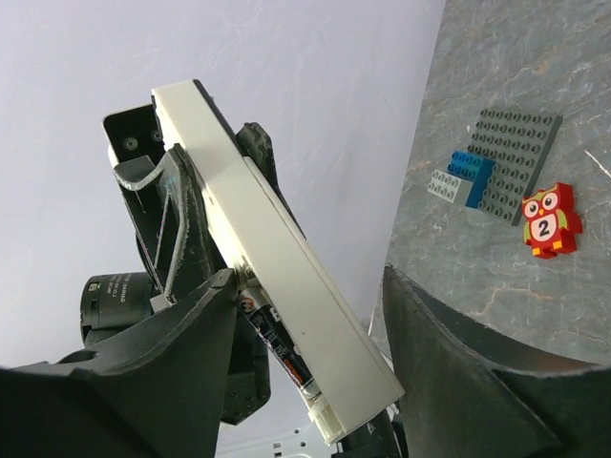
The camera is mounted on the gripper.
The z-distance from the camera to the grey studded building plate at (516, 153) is 47.8 cm.
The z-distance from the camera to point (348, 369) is 11.9 cm.
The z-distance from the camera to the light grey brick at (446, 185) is 53.2 cm.
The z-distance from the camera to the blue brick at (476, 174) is 51.0 cm.
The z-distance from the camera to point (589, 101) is 40.8 cm.
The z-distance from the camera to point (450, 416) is 7.5 cm.
